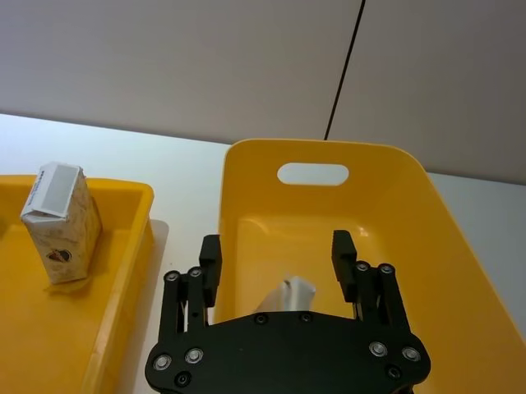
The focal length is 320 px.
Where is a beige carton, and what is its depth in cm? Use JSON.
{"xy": [61, 219], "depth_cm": 25.7}
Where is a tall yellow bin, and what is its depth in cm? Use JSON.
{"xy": [278, 225], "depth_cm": 40.6}
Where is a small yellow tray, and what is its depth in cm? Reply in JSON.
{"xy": [64, 332], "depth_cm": 29.1}
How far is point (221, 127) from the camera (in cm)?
50.1
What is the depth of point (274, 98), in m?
0.461
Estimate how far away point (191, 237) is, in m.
0.381
